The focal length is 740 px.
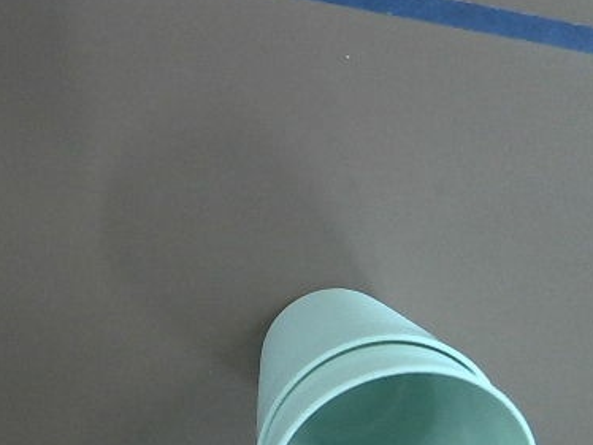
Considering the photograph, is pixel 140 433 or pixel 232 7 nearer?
pixel 232 7

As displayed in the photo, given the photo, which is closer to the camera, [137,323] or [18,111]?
[18,111]

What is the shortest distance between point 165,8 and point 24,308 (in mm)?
122

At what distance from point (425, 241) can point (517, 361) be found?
0.218ft

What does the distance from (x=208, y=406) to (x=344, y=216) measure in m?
0.092

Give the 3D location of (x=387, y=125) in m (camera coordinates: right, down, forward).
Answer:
(0.034, -0.037, 0.280)

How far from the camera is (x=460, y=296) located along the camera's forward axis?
0.979ft

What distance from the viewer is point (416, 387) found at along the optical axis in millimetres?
275

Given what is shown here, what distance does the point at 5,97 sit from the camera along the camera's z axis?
0.257m

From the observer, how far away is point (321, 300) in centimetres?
27.8

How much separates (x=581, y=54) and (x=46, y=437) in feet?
0.832

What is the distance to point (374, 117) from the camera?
0.913ft

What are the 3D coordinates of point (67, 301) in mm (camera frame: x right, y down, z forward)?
(-86, 30, 274)

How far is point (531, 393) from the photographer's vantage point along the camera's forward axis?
0.313 m

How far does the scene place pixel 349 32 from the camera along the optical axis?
0.887 feet

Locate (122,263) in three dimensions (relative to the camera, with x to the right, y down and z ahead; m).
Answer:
(-0.065, 0.015, 0.275)

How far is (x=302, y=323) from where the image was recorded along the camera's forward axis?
10.32 inches

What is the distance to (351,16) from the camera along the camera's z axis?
0.883ft

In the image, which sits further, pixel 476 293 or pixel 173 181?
pixel 476 293

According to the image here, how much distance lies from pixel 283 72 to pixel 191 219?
0.064 meters

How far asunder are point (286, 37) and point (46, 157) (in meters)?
0.097
